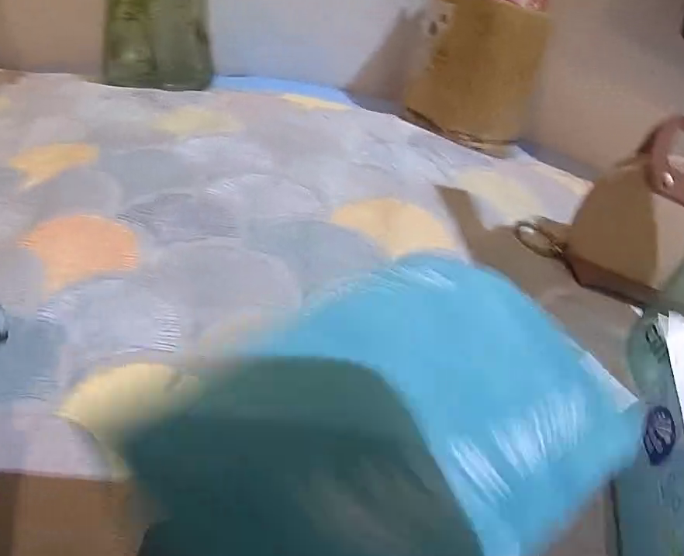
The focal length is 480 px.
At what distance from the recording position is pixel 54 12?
1.155ft

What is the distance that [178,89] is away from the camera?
329 millimetres

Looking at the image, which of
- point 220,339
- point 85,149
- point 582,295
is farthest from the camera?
point 85,149

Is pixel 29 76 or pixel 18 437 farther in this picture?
pixel 29 76

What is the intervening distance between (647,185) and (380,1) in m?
0.26

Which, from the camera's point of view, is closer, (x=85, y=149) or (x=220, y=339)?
(x=220, y=339)

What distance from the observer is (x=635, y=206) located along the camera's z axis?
205 mm

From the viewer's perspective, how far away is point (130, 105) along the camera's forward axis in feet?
0.96

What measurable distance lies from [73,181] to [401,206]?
0.17m

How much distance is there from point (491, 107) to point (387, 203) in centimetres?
13.2

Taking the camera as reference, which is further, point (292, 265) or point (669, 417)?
point (292, 265)

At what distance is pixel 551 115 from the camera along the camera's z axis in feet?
1.27

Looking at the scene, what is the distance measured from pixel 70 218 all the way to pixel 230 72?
258mm

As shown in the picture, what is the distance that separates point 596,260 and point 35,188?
28.8cm

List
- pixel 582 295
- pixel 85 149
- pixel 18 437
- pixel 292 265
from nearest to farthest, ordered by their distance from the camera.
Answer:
pixel 18 437 → pixel 292 265 → pixel 582 295 → pixel 85 149

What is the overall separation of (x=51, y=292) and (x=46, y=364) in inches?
1.44

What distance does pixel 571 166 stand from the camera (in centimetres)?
38.1

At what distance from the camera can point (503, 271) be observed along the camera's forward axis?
8.57 inches

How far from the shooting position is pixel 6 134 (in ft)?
0.83

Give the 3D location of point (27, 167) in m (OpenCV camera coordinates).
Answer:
(-0.173, -0.071, 0.225)

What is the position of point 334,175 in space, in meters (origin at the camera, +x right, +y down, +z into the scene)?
(-0.003, -0.055, 0.254)

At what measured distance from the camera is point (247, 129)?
0.923 ft

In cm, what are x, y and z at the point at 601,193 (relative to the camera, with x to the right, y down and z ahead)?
(13.0, -4.6, 21.3)
